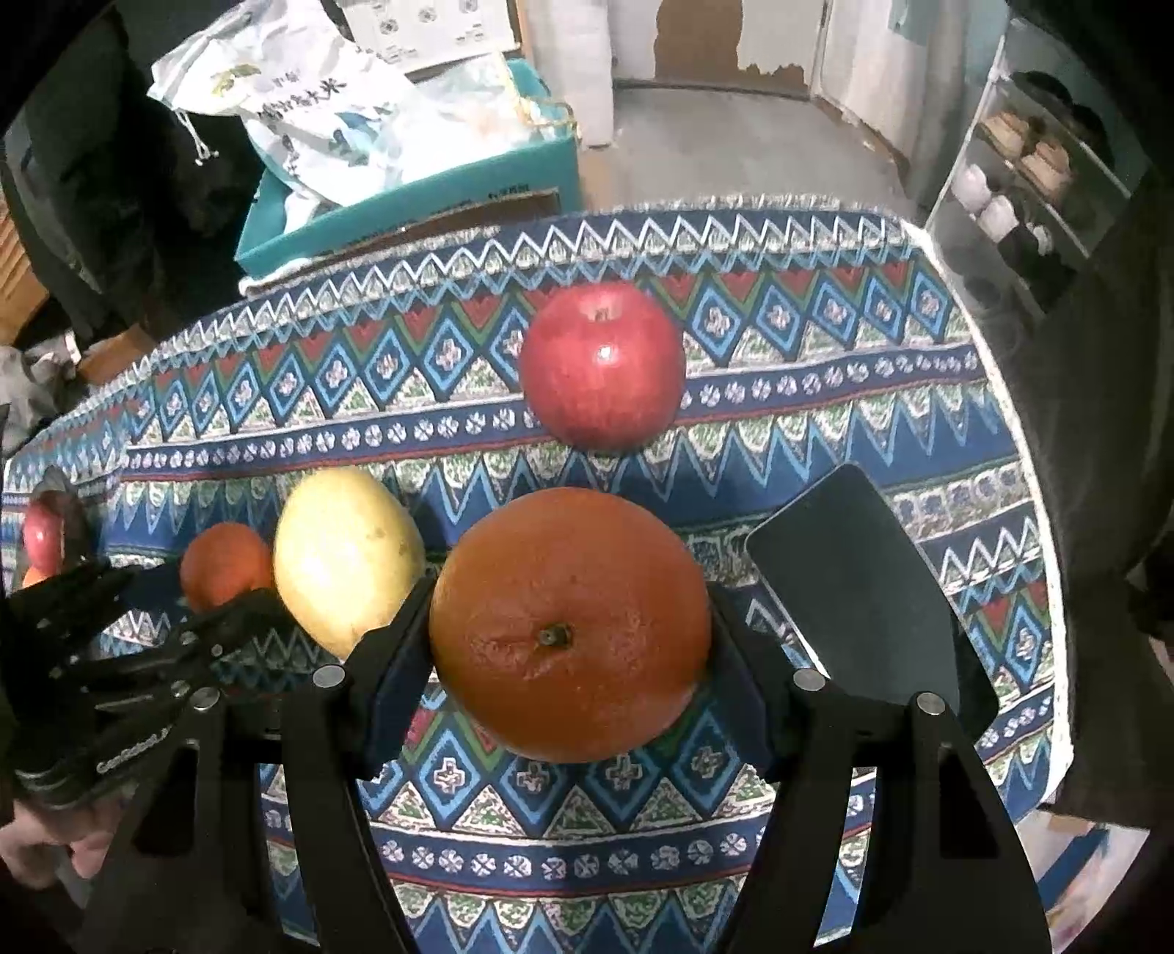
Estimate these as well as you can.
Which way, right or left, should the patterned cloth located at column 829, row 346 be pushed, as seen from the camera, to bring it to the middle of the picture?
A: right
B: left
B: left
Which is safer from a crop that removes the bottom part of the photo, the dark red apple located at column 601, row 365 or the large orange located at column 569, row 627?
A: the large orange
B: the dark red apple
B: the dark red apple
If the camera turned away from the patterned cloth located at column 829, row 346 by mistake, from which edge of the view would the patterned cloth located at column 829, row 346 leave, right or left?
A: left
B: right
B: right
In standard image coordinates, where y grows downward, which of the dark red apple or the large orange located at column 569, row 627 has the larger y value?
A: the large orange
B: the dark red apple
A: the large orange
